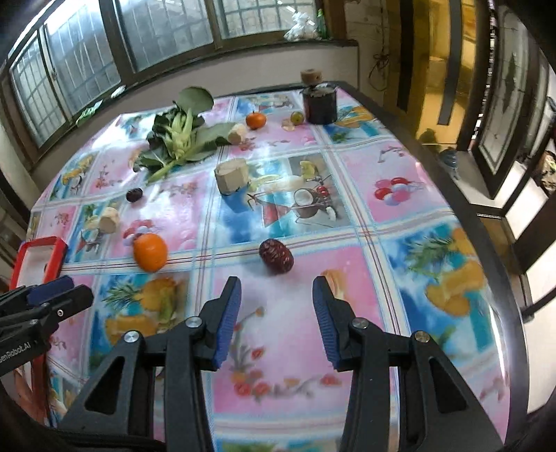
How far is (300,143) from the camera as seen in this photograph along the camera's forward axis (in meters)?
0.27

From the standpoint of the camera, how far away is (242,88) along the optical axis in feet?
3.12

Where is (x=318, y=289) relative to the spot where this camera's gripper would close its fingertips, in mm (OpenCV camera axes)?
(21, -5, -23)

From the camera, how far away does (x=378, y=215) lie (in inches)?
7.05

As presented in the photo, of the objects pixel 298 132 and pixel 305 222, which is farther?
pixel 298 132

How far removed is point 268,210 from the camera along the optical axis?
201 mm

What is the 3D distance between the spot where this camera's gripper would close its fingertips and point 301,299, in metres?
0.03

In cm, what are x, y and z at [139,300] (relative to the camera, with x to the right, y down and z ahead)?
(-12.4, 6.5, 15.9)

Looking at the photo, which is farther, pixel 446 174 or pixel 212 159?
pixel 212 159

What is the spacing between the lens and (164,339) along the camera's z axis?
0.07m

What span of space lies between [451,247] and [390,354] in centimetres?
13.8

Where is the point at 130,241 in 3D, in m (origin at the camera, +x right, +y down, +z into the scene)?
(-0.165, 0.015, 0.204)

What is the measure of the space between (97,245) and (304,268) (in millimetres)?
262

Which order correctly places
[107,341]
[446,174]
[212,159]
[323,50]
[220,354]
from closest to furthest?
[220,354]
[107,341]
[446,174]
[212,159]
[323,50]

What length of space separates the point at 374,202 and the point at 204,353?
0.611ft

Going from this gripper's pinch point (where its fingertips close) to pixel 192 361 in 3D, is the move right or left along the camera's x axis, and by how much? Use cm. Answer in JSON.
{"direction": "left", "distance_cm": 2.8}

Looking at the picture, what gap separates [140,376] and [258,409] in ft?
0.30

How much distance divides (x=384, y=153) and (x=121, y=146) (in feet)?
1.54

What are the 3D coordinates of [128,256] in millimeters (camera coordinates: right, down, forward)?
(-160, 29, 192)

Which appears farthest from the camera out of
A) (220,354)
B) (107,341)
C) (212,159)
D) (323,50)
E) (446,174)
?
(323,50)

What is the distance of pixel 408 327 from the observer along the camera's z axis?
11.8 cm

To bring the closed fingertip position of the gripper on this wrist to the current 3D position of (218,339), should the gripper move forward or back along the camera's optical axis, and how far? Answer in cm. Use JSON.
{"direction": "back", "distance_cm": 5.9}

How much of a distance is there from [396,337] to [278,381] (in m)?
0.08

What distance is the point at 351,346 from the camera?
6.7 centimetres

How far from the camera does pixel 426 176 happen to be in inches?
7.44

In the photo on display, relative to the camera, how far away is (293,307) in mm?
143
